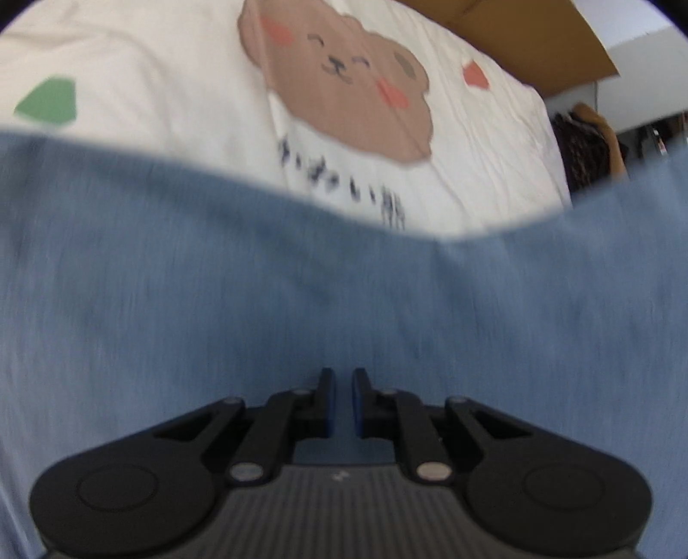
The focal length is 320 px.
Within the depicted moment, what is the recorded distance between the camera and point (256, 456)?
0.062m

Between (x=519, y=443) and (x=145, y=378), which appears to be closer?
(x=519, y=443)

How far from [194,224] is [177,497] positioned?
0.396 ft

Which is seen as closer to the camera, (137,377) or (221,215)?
(137,377)

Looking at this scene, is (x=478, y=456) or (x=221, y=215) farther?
(x=221, y=215)

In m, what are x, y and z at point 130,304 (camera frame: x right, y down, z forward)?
(-0.091, 0.004, 0.113)

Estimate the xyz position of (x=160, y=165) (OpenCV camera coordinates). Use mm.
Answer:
(-91, -64, 127)

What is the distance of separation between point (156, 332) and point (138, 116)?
117 mm

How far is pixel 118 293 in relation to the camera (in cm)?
11.2

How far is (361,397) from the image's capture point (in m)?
0.103

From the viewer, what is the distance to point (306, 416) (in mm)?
89

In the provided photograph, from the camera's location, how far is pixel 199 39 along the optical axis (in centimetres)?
14.5

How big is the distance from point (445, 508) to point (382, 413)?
1.77 inches

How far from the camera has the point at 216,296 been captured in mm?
129

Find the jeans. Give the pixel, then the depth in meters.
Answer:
[301, 310], 0.147 meters

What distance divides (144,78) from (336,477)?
0.213 metres

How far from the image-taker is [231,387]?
0.125 meters

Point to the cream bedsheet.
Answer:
[150, 86]

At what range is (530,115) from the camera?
0.367m
